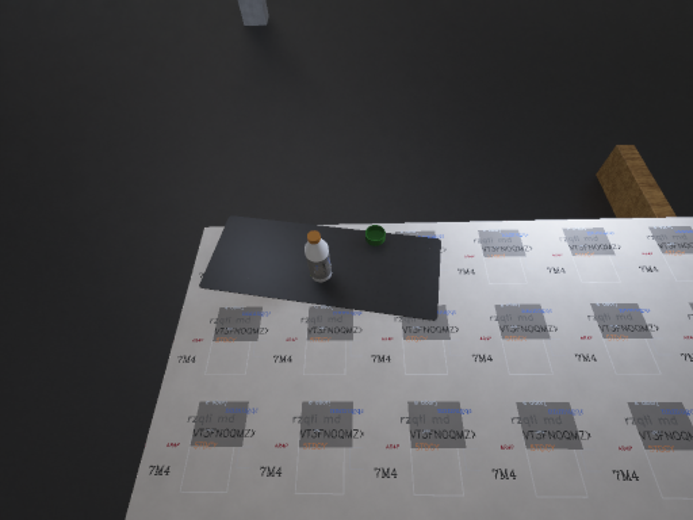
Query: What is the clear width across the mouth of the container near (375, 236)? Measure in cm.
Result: 5.2
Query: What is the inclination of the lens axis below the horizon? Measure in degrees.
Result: 57
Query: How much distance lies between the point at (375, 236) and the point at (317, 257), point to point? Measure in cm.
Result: 22.9
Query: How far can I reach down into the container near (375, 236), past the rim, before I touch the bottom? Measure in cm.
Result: 2.1
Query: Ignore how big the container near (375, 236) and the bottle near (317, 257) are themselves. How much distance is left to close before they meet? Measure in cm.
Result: 12.6
